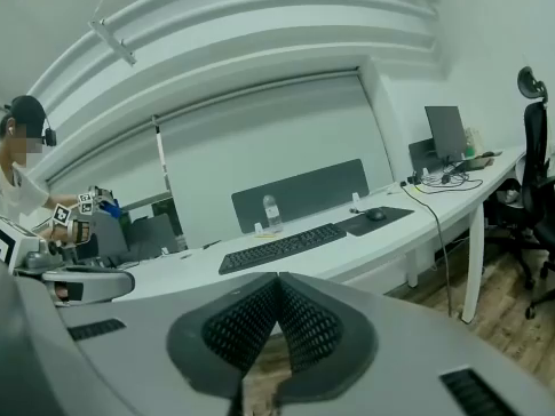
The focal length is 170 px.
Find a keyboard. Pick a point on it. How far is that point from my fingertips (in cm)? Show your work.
Where the fingertips would meet: pixel (273, 267), depth ≈ 10.7 cm
Keyboard: pixel (291, 245), depth ≈ 57.7 cm
Forward = object depth − fingertip depth = 57.7 − 10.7 = 47.0 cm
Right of the fingertips ≈ 3.1 cm
Down from the fingertips ≈ 14.9 cm
Total distance = √(forward² + right² + down²) = √(47.0² + 3.1² + 14.9²) = 49.4 cm
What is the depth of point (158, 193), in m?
1.147
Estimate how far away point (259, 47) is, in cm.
102.4
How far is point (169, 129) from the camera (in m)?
1.158
